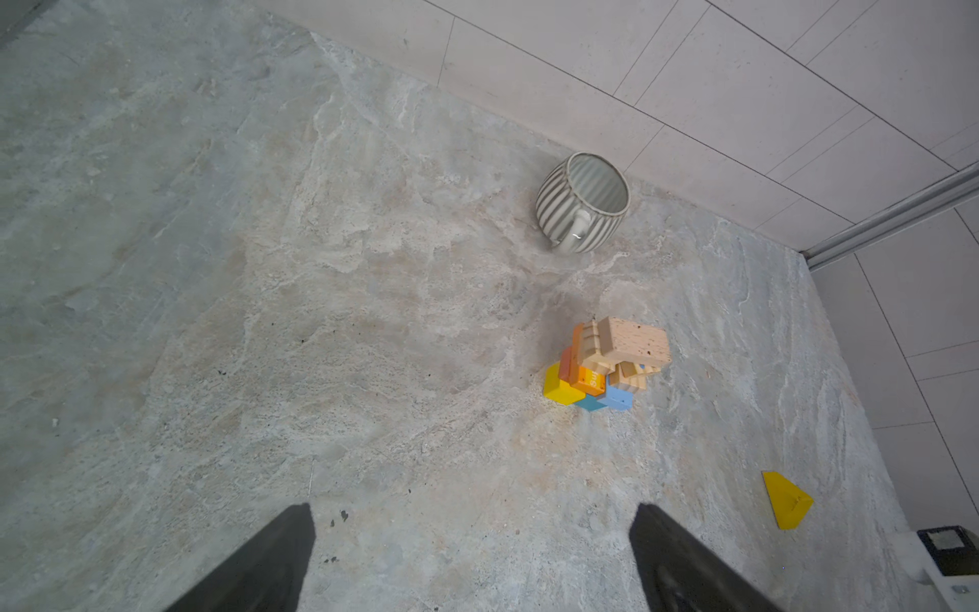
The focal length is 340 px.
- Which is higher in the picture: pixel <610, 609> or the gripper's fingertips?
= the gripper's fingertips
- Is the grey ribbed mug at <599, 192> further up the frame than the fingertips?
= yes
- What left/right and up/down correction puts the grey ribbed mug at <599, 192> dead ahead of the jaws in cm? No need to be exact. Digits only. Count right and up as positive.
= (16, 4)
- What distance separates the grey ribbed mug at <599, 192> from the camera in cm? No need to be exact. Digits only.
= 42
